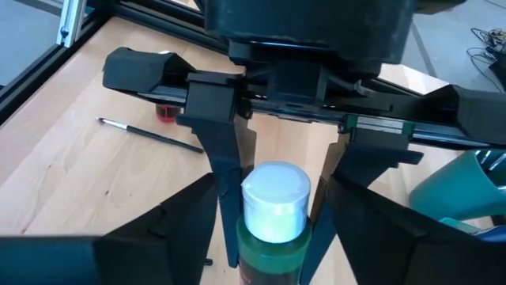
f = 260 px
Estimate the straight-line distance from the gripper tips to the white cap seen at (x=277, y=184). In centimetres, please. Return JSON. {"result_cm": 1.1}
